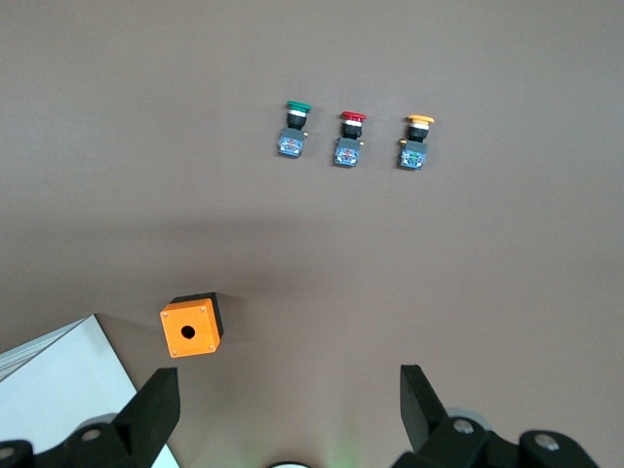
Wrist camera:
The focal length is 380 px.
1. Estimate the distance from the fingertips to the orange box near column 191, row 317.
450 millimetres.
